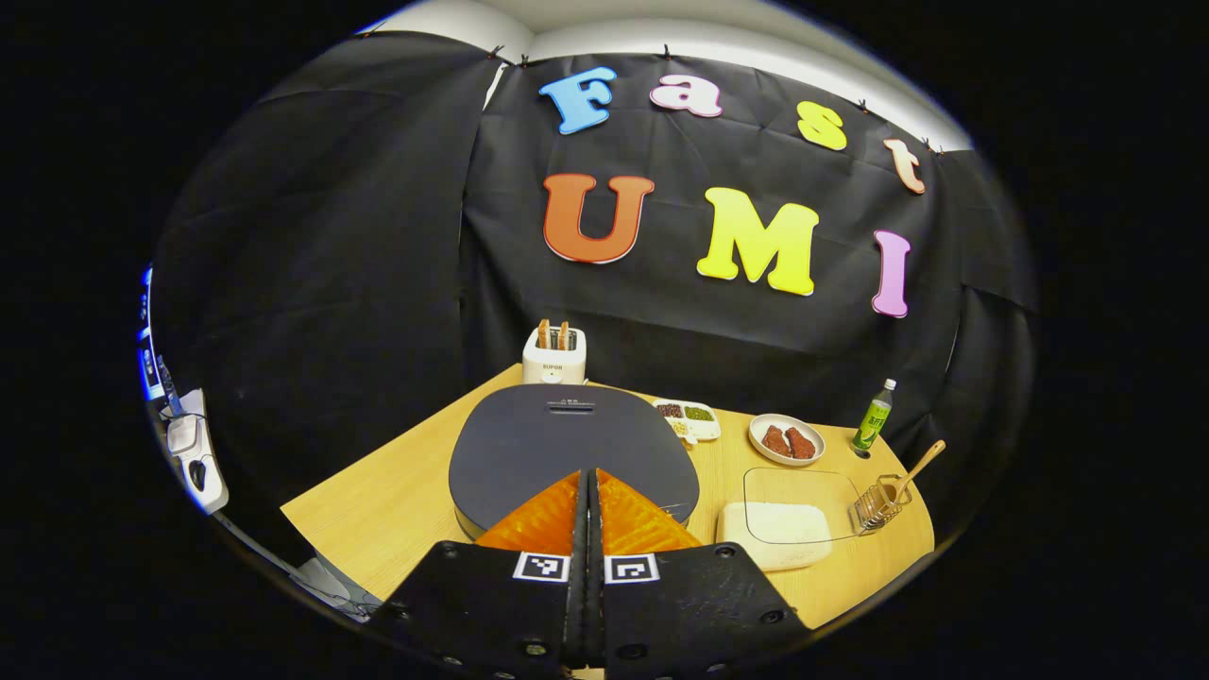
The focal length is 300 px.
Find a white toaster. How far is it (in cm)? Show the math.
Position in the image: (554, 356)
Edge pixels: (523, 351), (586, 352)
Span in pixels = sqrt((586 - 523)**2 + (352 - 351)**2) = 63 px
Real span ~ 11.9 cm
Depth = focal length * real span / span in pixels = 300 * 11.9 / 63 = 56.7 cm
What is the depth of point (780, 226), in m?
0.638
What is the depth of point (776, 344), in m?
0.722
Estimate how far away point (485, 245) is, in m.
0.824
